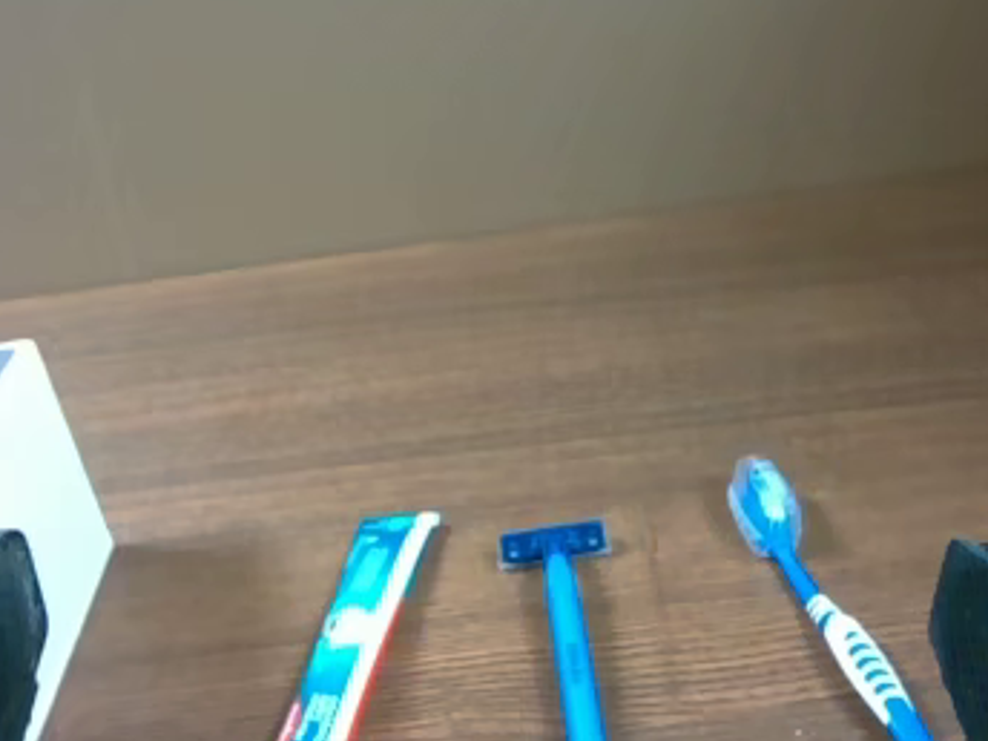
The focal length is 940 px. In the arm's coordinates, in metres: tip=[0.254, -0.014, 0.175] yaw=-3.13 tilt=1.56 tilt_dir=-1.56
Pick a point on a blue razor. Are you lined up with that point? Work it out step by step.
Blue razor: at (550, 544)
Going straight down, the gripper lands: below the image
Gap right in the image ≈ -0.007 m
Gap up in the image ≈ 0.199 m
Image right, in the arm's axes = (cos(yaw), sin(yaw)) = (cos(-3.13), sin(-3.13)) = (-1.000, -0.012)
Image up, in the arm's axes = (-sin(yaw), cos(yaw)) = (0.012, -1.000)
Move = gap right × image right + gap up × image up = -0.007 × (-1.000, -0.012) + 0.199 × (0.012, -1.000) = (0.009, -0.199) m
New position = tip + move = (0.254, -0.014) + (0.009, -0.199) = (0.263, -0.213) m
Length of the move = √(0.009² + (-0.199)²) = 0.199 m
Lined up (within 0.02 m)? 0.199 ≥ 0.02, so no
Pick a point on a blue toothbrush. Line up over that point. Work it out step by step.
Blue toothbrush: at (765, 509)
Going straight down, the gripper lands: below the image
Gap right in the image ≈ 0.073 m
Gap up in the image ≈ 0.196 m
Image right, in the arm's axes = (cos(yaw), sin(yaw)) = (cos(-3.13), sin(-3.13)) = (-1.000, -0.012)
Image up, in the arm's axes = (-sin(yaw), cos(yaw)) = (0.012, -1.000)
Move = gap right × image right + gap up × image up = 0.073 × (-1.000, -0.012) + 0.196 × (0.012, -1.000) = (-0.071, -0.197) m
New position = tip + move = (0.254, -0.014) + (-0.071, -0.197) = (0.183, -0.211) m
Length of the move = √((-0.071)² + (-0.197)²) = 0.209 m
Lined up before moving (within 0.02 m)? 0.209 ≥ 0.02, so no
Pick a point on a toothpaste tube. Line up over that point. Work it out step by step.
Toothpaste tube: at (389, 541)
Going straight down, the gripper lands: below the image
Gap right in the image ≈ -0.068 m
Gap up in the image ≈ 0.203 m
Image right, in the arm's axes = (cos(yaw), sin(yaw)) = (cos(-3.13), sin(-3.13)) = (-1.000, -0.012)
Image up, in the arm's axes = (-sin(yaw), cos(yaw)) = (0.012, -1.000)
Move = gap right × image right + gap up × image up = -0.068 × (-1.000, -0.012) + 0.203 × (0.012, -1.000) = (0.070, -0.202) m
New position = tip + move = (0.254, -0.014) + (0.070, -0.202) = (0.324, -0.216) m
Length of the move = √(0.070² + (-0.202)²) = 0.214 m
Lined up before moving (within 0.02 m)? 0.214 ≥ 0.02, so no
